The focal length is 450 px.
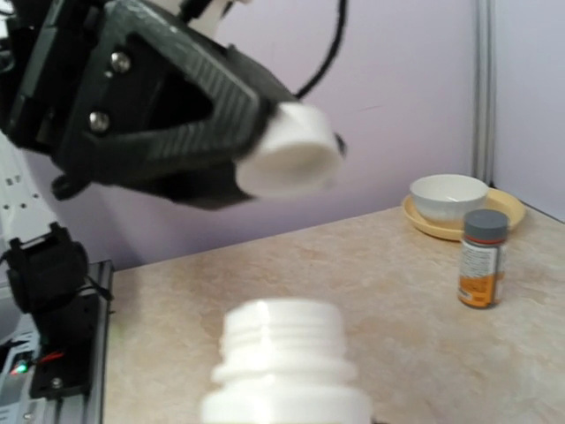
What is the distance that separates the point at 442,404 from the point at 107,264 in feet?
1.815

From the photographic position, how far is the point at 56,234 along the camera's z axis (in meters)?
0.455

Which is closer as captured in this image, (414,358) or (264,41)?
(414,358)

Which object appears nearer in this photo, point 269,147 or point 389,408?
point 269,147

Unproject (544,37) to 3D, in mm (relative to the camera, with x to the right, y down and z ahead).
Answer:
(442, -290, 655)

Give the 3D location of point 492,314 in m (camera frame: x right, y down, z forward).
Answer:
(0.248, 0.119, 0.485)

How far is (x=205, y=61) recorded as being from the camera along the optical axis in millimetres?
121

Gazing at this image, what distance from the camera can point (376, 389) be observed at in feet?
1.339

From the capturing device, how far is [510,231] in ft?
2.166

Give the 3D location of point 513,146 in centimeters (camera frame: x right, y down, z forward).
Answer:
(44.9, -12.6, 79.6)

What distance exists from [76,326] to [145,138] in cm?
45.4

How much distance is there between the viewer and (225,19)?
0.651 metres

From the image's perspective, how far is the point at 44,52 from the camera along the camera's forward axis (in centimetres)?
14.4

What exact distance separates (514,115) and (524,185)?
0.436 feet

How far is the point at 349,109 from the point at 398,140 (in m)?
0.121

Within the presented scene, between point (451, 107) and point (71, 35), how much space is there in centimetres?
80.8

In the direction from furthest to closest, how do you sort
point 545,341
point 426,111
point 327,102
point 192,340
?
point 426,111, point 327,102, point 192,340, point 545,341

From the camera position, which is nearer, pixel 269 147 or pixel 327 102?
pixel 269 147

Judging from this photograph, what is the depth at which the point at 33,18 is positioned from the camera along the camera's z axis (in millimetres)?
200

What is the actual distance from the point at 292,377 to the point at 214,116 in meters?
0.071

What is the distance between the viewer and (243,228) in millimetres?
781

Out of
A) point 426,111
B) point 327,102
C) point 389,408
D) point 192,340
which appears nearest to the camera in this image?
point 389,408

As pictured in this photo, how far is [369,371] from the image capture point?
1.422 feet
